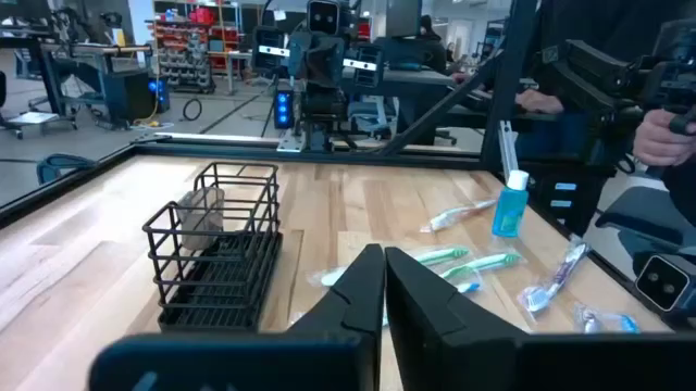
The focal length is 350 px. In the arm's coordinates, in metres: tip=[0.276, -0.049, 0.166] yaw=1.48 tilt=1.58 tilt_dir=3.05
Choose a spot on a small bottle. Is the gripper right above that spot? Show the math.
Small bottle: at (513, 194)
Spot straight below the gripper: below the picture
Gap right in the picture: about 0.228 m
Gap up in the picture: about 0.370 m
Picture right, in the arm's axes = (cos(yaw), sin(yaw)) = (cos(1.48), sin(1.48)) = (0.091, 0.996)
Picture up, in the arm's axes = (-sin(yaw), cos(yaw)) = (-0.996, 0.091)
Move = gap right * picture right + gap up * picture up = 0.228 * (0.091, 0.996) + 0.370 * (-0.996, 0.091) = (-0.348, 0.261) m
Target = tip + move = (0.276, -0.049) + (-0.348, 0.261) = (-0.072, 0.212) m
Distance to move = sqrt((-0.348)^2 + 0.261^2) = 0.435 m
Lined up (within 0.02 m)? 0.435 >= 0.02, so no
